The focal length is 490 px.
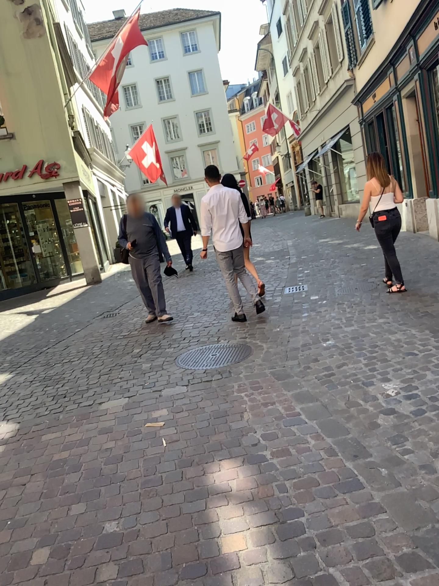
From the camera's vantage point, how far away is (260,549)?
1903 mm

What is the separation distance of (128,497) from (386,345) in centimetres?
239

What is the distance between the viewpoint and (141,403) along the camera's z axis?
3596 millimetres

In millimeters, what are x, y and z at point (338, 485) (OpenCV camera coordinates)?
(542, 890, 2250)

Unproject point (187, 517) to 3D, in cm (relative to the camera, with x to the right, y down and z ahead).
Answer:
(-15, 100, 217)

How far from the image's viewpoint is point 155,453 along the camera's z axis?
2807mm

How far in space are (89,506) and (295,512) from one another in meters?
1.01

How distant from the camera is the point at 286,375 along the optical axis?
3740 mm

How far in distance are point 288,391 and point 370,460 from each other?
1.06 metres

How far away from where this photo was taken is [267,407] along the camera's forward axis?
321 centimetres

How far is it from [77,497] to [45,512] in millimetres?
164

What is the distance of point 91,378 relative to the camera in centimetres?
438

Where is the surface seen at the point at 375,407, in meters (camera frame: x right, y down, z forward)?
(0.93, 0.70, 2.95)

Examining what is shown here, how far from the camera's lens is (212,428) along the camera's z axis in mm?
3012

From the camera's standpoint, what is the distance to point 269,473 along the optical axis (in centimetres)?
242

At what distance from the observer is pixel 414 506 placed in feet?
6.68
